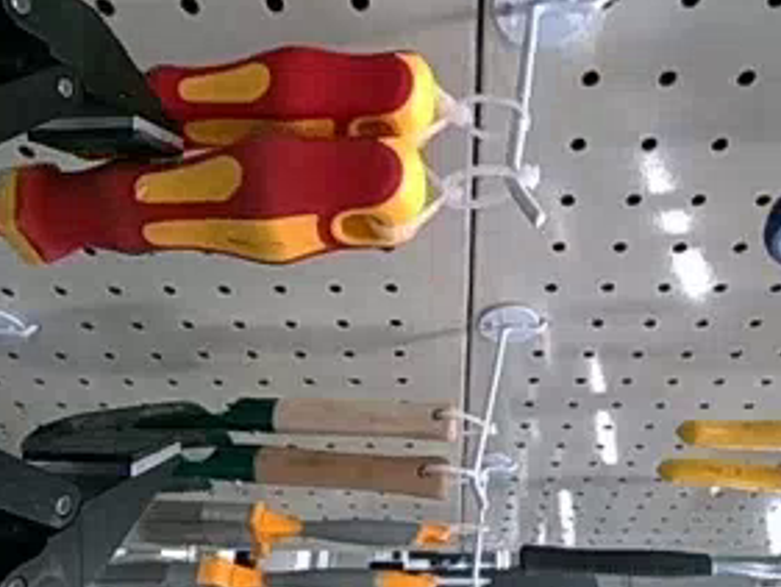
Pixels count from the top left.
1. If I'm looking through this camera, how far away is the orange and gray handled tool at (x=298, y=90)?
14.8cm
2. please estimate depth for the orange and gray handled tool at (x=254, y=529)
43.5cm
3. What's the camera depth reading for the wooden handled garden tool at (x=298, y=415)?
28.9cm
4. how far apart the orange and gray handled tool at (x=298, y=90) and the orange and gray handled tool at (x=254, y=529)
37.6cm
